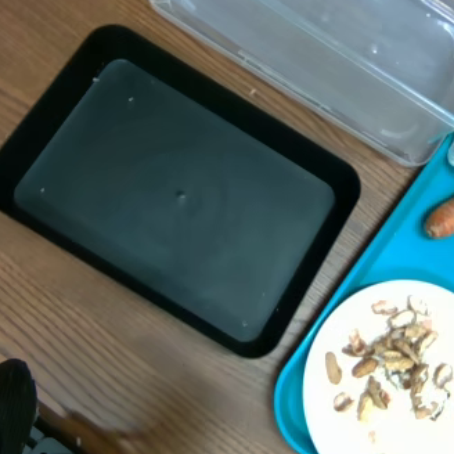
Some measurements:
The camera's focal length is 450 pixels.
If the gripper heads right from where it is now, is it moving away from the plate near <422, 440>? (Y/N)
N
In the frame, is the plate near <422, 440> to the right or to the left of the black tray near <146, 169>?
right
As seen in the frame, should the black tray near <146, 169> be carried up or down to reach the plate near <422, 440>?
down
